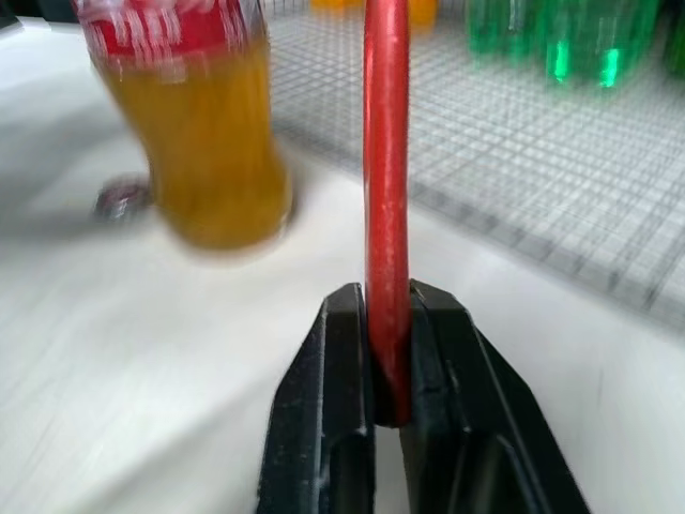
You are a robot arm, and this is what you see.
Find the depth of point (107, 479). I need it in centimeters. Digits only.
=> 11.9
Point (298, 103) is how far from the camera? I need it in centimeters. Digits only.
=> 27.9
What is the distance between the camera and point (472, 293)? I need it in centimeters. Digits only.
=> 16.1
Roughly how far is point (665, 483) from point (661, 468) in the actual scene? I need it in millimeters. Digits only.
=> 4
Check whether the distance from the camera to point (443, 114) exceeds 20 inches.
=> No.
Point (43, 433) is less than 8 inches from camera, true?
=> Yes.
